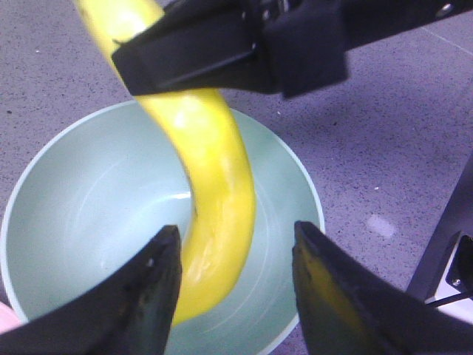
Depth-wise, along the approach, the banana near (218, 200) lies in front of the fingers by 2.1 inches.
The lateral shift required before the jaws line up with the banana near (218, 200) is 0.3 inches left.
